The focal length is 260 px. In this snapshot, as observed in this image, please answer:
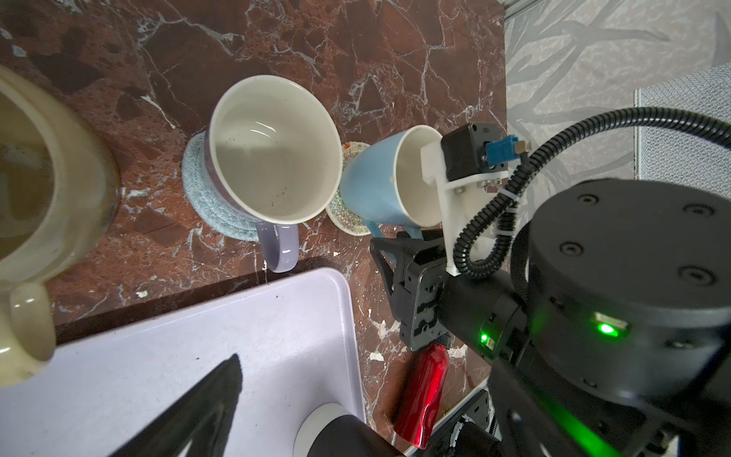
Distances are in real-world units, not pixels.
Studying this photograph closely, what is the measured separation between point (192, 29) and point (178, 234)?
0.521 feet

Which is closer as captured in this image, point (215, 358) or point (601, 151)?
point (215, 358)

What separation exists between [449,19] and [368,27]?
0.620ft

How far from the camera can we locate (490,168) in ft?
0.54

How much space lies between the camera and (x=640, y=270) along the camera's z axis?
7.5cm

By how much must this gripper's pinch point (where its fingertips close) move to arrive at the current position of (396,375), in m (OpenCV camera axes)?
(0.046, 0.144, 0.269)

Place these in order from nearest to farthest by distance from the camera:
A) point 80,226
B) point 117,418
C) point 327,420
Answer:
point 80,226 < point 117,418 < point 327,420

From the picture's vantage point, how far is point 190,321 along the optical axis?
0.21 meters

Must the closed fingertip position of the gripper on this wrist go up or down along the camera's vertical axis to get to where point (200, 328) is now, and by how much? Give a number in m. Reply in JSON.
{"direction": "down", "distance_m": 0.028}

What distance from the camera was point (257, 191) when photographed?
23.5 cm

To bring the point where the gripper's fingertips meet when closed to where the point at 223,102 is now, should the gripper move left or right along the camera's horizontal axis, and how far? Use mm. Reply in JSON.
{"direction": "left", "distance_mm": 79}

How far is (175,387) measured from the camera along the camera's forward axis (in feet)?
0.68

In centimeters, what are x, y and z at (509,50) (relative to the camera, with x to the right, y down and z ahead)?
(34.3, -39.1, 60.6)

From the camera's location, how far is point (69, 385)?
171mm

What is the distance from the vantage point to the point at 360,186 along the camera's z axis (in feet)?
0.81

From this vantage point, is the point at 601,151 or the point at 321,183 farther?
the point at 601,151

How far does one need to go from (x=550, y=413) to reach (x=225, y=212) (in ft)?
0.78

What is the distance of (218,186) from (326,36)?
0.732 ft

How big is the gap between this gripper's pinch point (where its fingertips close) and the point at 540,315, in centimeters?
7.3

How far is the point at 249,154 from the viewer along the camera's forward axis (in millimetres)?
230

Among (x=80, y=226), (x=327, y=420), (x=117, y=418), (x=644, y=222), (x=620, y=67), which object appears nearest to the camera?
(x=644, y=222)

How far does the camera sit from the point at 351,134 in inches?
12.17

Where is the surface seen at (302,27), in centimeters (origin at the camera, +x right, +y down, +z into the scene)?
(-6.5, -19.7, 27.0)

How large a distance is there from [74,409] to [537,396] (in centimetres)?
27.3

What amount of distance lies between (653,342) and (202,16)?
12.94 inches

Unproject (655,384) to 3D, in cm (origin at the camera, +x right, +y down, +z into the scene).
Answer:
(9.9, 5.0, 8.7)

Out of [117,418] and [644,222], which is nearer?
[644,222]
